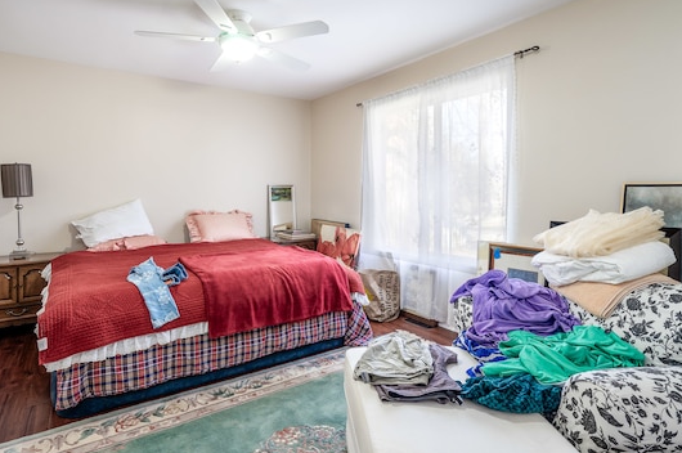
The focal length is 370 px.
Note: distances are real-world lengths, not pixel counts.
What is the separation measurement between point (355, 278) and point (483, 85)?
1851mm

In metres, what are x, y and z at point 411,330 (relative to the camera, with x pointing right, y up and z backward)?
(0.62, -0.93, -3.41)

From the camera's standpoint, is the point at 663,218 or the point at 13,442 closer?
the point at 13,442

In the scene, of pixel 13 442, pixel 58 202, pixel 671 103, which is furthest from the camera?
pixel 58 202

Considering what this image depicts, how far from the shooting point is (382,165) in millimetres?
3930

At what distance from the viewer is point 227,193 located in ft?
14.8

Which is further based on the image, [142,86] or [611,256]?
[142,86]

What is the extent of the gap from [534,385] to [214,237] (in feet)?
11.2

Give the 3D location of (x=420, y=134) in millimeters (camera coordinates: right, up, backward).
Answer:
(734, 872, -3441)

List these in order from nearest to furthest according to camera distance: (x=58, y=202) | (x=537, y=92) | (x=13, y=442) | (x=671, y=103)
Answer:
(x=13, y=442)
(x=671, y=103)
(x=537, y=92)
(x=58, y=202)

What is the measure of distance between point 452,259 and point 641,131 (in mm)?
1577

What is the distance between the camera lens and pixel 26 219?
3.33m

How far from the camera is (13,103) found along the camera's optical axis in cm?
320

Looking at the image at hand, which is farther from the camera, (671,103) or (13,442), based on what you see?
(671,103)

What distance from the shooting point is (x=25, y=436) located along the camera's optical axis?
5.93ft

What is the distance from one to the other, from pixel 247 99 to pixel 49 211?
2.48 metres

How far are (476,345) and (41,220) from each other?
392 cm

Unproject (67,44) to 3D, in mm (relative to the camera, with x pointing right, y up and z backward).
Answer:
(-2360, 1571, -2967)

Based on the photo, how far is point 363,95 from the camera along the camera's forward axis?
13.6 feet

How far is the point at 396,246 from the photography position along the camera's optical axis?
3.85 meters

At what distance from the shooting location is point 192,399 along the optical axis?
7.19 feet

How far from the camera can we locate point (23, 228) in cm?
333

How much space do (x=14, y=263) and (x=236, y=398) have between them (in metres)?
2.33
